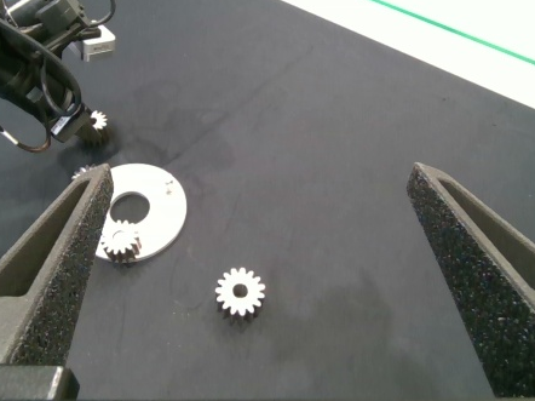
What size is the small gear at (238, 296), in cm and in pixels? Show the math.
Real span ≈ 4.9 cm
Endpoints: (232, 317), (246, 271)
Span in pixels = √((246 − 232)² + (317 − 271)²) = 48 px
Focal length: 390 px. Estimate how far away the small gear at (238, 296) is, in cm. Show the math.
Distance from the camera = focal length × real span / span in pixels = 390 × 4.9 / 48 = 39.8 cm
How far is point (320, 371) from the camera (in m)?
0.389
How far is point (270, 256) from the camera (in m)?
0.458
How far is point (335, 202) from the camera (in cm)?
50.0
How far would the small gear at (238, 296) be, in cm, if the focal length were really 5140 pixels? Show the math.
Distance from the camera = focal length × real span / span in pixels = 5140 × 4.9 / 48 = 524.7 cm
